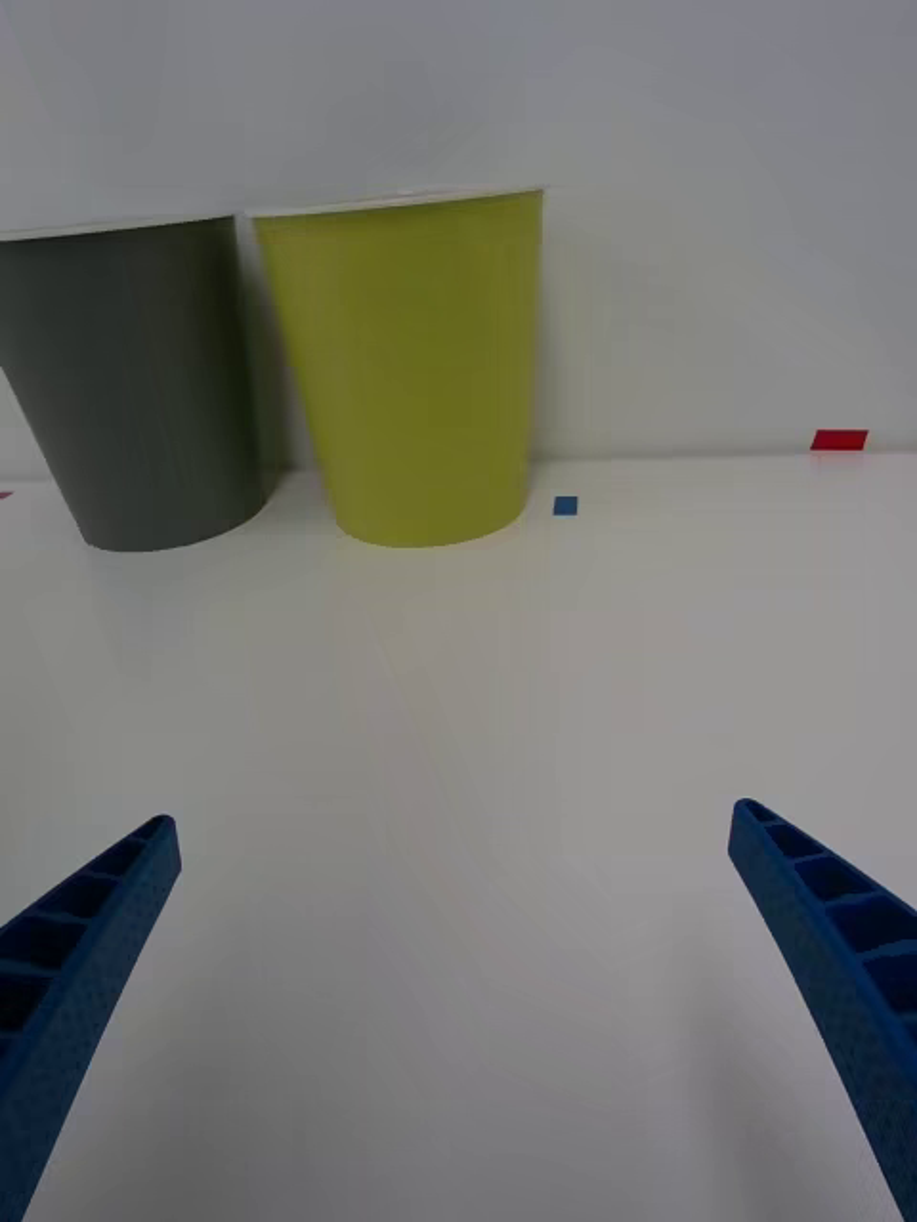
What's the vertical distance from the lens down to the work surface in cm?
Around 24.2 centimetres.
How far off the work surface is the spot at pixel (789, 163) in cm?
Around 22.9 centimetres.
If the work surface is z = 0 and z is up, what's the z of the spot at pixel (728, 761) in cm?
Around 0.0 centimetres.
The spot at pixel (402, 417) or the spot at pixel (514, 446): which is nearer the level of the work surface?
The spot at pixel (514, 446).
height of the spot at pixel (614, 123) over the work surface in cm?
Around 26.3 centimetres.
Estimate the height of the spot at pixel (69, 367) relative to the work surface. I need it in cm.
Around 14.8 centimetres.
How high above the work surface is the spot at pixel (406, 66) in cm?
Around 31.0 centimetres.
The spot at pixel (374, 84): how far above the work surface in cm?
Around 30.1 centimetres.
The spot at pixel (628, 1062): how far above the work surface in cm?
Around 0.0 centimetres.
